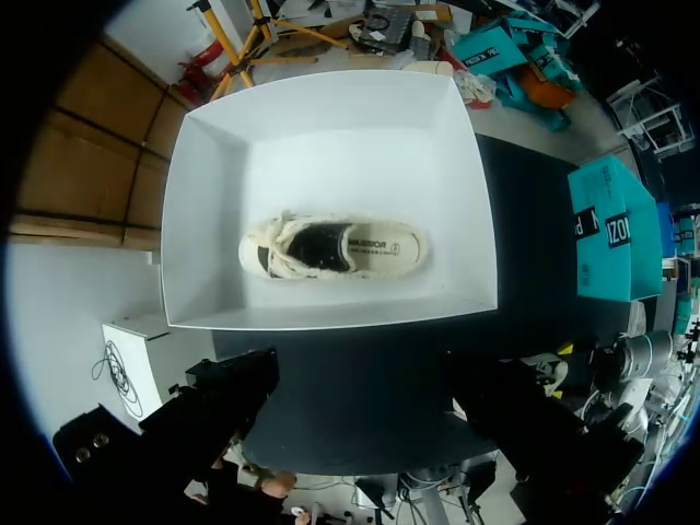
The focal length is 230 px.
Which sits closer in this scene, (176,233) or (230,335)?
(176,233)

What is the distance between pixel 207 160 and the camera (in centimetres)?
27.9

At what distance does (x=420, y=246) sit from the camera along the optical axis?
315 millimetres

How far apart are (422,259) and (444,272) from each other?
52mm

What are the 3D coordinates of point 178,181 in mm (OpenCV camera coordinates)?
(-240, -118, 221)

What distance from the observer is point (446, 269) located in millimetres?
339

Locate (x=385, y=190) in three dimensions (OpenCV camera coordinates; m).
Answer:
(0.041, -0.121, 0.340)

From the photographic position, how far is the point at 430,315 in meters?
0.212

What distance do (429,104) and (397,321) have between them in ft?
1.004

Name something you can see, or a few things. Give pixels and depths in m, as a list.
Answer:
- white box (329, 121): 0.314 m

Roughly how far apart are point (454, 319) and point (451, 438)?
0.257 metres

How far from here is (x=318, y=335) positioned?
0.342 meters

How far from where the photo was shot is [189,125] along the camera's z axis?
214 mm

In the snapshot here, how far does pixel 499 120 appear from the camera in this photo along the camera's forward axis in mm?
1107

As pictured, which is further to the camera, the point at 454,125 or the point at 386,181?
the point at 386,181

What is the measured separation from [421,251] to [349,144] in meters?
0.207

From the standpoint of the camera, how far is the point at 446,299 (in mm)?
298

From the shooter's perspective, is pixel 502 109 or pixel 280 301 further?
pixel 502 109
